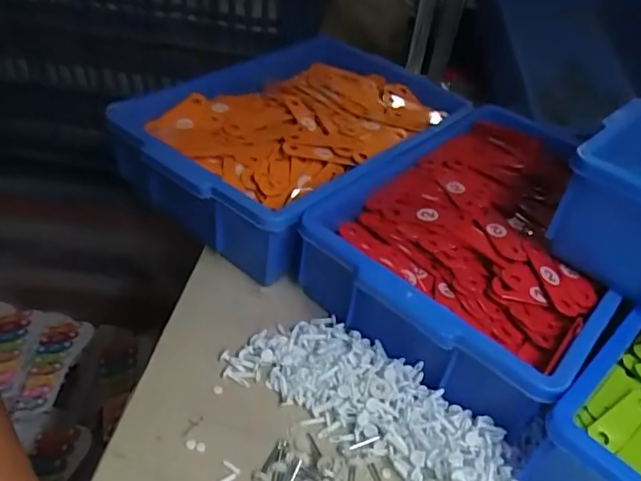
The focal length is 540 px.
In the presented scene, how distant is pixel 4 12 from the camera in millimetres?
957

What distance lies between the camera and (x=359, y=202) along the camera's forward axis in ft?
1.658

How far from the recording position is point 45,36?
973 mm

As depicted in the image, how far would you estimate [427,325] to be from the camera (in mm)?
392

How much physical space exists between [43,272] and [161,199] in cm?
73.2

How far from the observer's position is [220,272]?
1.737 feet

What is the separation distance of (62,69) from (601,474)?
104.1 cm

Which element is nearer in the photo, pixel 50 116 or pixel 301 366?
pixel 301 366

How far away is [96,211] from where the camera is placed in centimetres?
104.2

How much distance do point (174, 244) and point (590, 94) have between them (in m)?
0.852

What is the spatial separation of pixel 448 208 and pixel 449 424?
0.640ft

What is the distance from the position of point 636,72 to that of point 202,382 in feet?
3.255

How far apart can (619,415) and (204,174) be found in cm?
38.9

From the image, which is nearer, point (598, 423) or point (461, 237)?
point (598, 423)

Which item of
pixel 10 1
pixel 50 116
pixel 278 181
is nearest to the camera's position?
pixel 278 181

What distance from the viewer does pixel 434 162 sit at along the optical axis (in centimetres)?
55.1

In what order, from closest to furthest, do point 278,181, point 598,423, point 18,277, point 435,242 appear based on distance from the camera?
point 598,423 → point 435,242 → point 278,181 → point 18,277

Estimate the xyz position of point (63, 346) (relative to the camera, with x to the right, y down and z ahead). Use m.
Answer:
(-0.543, 0.225, 1.137)

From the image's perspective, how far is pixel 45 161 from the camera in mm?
1082

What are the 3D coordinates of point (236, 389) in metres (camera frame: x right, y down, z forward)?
(-0.068, 0.121, 0.435)

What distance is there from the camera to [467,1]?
3.350ft

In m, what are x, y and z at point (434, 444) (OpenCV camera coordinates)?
(0.085, 0.152, 0.401)

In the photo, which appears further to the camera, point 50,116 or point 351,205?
point 50,116
